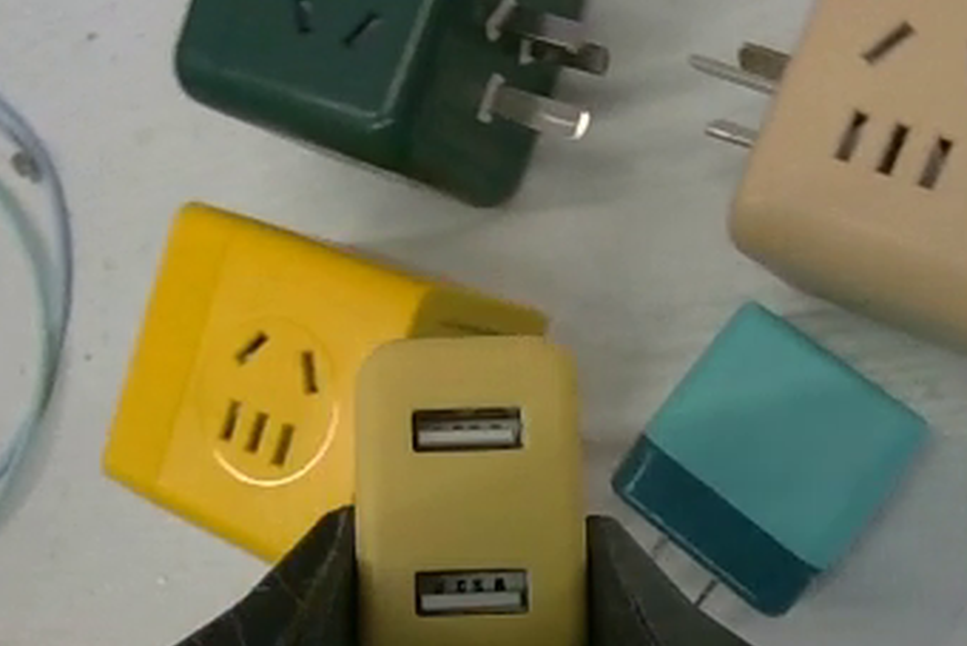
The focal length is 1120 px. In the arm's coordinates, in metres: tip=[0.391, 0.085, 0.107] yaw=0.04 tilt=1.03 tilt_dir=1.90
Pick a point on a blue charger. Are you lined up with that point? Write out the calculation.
Blue charger: at (777, 448)
Going straight down, the gripper lands at: (675, 530)
Error right in the image ~ 0.027 m
Error up in the image ~ 0.015 m
Image right, in the arm's axes = (cos(yaw), sin(yaw)) = (cos(0.04), sin(0.04)) = (0.999, 0.040)
Image up, in the arm's axes = (-sin(yaw), cos(yaw)) = (-0.040, 0.999)
Move = error right * image right + error up * image up = 0.027 * (0.999, 0.040) + 0.015 * (-0.040, 0.999) = (0.026, 0.016) m
New position = tip + move = (0.391, 0.085) + (0.026, 0.016) = (0.417, 0.101) m
Distance to move = sqrt(0.026**2 + 0.016**2) = 0.031 m
Lined up (within 0.02 m)? 0.031 >= 0.02, so no
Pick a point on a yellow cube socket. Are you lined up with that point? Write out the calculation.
Yellow cube socket: at (467, 419)
Going straight down, the gripper lands at: (675, 530)
Error right in the image ~ 0.011 m, ignoring height (the point only appears left of the landing spot because of the viewpoint)
Error up in the image ~ 0.015 m
Image right, in the arm's axes = (cos(yaw), sin(yaw)) = (cos(0.04), sin(0.04)) = (0.999, 0.040)
Image up, in the arm's axes = (-sin(yaw), cos(yaw)) = (-0.040, 0.999)
Move = error right * image right + error up * image up = 0.011 * (0.999, 0.040) + 0.015 * (-0.040, 0.999) = (0.010, 0.015) m
New position = tip + move = (0.391, 0.085) + (0.010, 0.015) = (0.401, 0.100) m
Distance to move = sqrt(0.010**2 + 0.015**2) = 0.018 m
Lined up (within 0.02 m)? 0.018 < 0.02, so yes
